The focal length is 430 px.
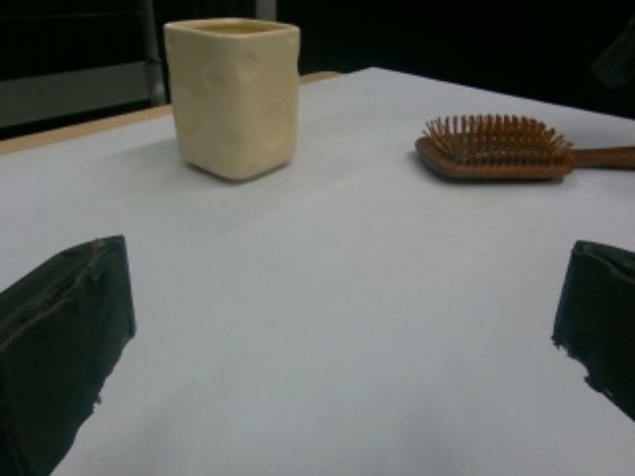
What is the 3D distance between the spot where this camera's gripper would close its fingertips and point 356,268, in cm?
14.5

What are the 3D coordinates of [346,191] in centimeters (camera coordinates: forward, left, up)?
(34.4, -2.3, 3.7)

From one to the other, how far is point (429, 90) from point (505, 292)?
459mm

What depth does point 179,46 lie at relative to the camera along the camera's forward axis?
0.303m

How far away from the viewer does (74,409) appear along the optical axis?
0.228ft

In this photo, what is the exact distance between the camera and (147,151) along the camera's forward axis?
0.389m

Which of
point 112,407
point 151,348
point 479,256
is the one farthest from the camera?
point 479,256

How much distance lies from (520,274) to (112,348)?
243 millimetres

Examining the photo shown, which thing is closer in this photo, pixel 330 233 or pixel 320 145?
pixel 330 233

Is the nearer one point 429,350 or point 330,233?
point 429,350

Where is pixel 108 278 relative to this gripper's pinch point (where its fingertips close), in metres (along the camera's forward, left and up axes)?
(-0.035, 0.045, 0.000)

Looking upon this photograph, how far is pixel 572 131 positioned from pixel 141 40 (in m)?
1.916

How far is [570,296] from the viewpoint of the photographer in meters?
0.087

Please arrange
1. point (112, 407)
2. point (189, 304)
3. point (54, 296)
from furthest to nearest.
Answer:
point (189, 304), point (112, 407), point (54, 296)

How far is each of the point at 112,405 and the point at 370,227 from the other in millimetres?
191

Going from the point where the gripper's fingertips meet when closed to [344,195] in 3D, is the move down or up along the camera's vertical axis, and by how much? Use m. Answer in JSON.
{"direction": "up", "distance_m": 0.041}

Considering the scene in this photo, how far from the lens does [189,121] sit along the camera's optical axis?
1.088 ft

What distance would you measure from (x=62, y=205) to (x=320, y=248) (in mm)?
187

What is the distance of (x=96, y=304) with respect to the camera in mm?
75

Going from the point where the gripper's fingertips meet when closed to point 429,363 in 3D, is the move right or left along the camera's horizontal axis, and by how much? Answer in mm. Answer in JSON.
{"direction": "right", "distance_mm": 45}

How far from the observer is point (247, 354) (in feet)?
0.645

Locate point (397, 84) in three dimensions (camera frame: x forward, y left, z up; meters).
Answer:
(0.652, -0.121, 0.232)

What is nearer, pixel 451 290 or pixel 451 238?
pixel 451 290

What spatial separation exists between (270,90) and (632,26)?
314 millimetres

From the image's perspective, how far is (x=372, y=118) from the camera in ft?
1.659

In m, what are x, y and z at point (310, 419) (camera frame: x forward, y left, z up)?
(0.170, 0.003, -0.072)

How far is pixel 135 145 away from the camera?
0.399 metres
